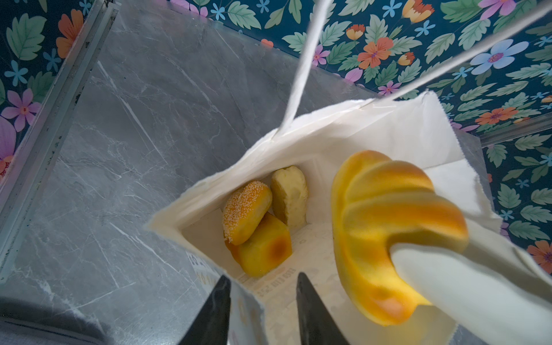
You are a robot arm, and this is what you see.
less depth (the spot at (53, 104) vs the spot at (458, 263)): the spot at (458, 263)
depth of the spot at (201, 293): 30.3 cm
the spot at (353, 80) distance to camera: 55.1 cm
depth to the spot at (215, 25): 43.9 cm
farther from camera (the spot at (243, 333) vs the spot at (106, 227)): the spot at (106, 227)
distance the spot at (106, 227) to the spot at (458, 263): 37.2 cm
